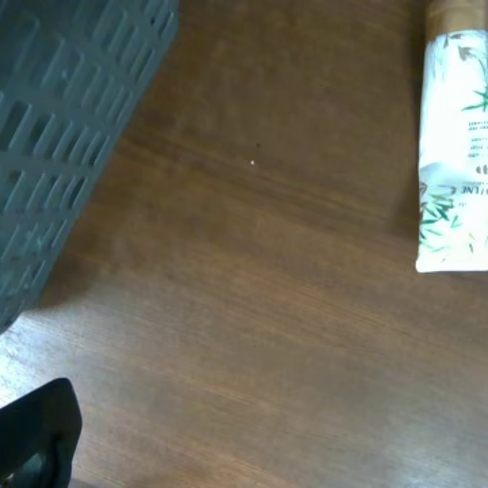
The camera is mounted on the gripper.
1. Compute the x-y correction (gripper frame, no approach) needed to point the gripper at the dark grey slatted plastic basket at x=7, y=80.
Shift 13.3 cm left and 5.2 cm up.
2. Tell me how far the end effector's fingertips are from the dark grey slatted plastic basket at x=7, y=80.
Distance is 20.0 cm.
